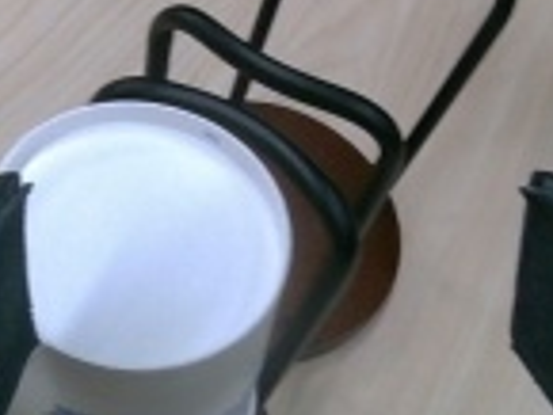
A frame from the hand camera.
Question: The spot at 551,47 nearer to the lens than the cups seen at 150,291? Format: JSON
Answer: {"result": false}

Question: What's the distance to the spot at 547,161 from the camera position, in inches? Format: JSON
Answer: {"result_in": 14.5}

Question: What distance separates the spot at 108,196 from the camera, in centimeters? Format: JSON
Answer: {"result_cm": 15.2}

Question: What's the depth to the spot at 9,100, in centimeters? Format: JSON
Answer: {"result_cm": 31.9}

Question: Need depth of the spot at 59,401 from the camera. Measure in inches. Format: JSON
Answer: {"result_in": 5.6}

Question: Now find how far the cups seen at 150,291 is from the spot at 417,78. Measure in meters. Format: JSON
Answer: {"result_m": 0.260}

